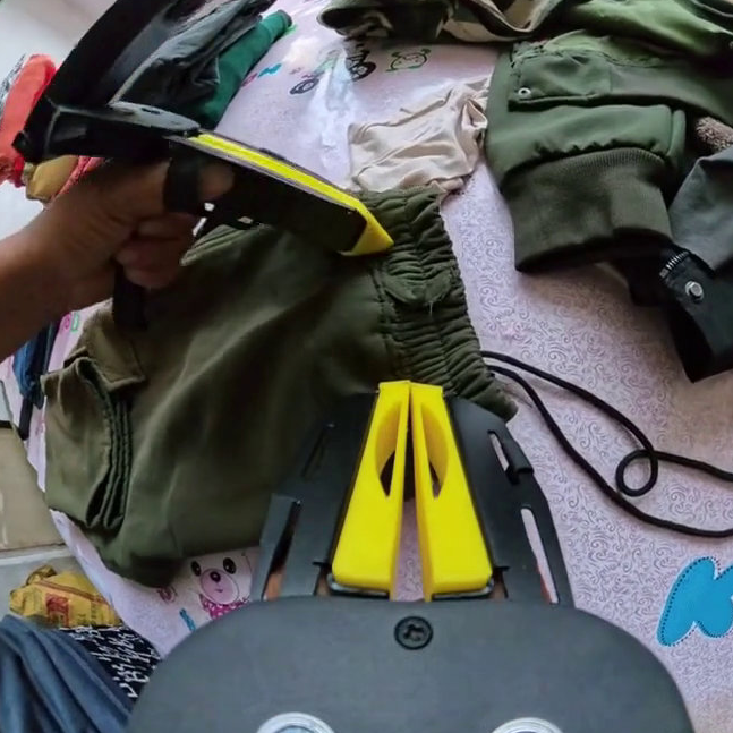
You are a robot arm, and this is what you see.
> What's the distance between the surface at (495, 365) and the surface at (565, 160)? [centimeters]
About 17.0 cm.
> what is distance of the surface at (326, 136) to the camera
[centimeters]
About 34.9 cm.
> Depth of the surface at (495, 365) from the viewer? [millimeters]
About 225 mm.
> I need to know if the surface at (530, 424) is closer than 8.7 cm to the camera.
No.
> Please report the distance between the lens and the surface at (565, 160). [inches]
About 7.1 in.
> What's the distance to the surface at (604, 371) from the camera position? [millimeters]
About 192 mm.
